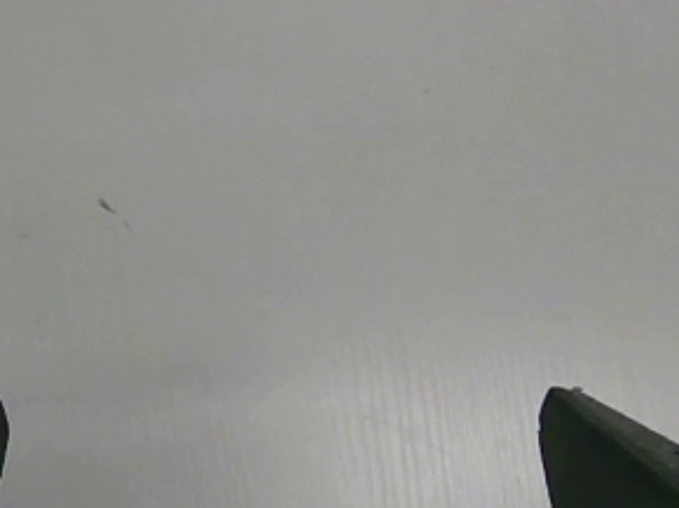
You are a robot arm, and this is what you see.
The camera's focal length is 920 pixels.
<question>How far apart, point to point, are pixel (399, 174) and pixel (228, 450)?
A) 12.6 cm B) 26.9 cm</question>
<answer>A</answer>
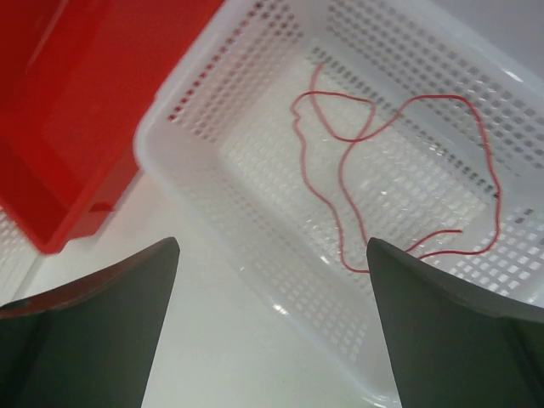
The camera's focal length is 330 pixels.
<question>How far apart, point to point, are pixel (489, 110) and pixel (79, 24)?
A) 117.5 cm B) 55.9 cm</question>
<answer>B</answer>
